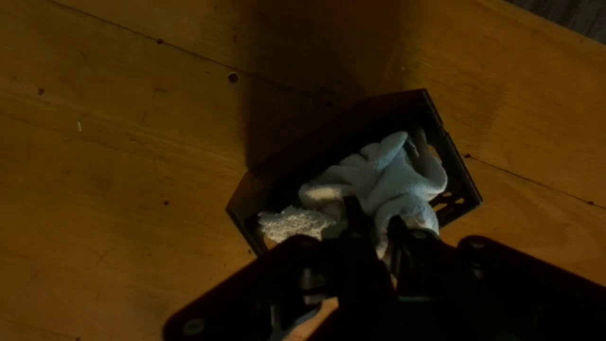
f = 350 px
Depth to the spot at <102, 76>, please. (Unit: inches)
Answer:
12in
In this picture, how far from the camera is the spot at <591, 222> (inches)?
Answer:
14in
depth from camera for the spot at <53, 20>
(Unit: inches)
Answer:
12in
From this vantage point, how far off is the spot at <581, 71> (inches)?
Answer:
13in
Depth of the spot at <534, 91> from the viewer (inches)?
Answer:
13in
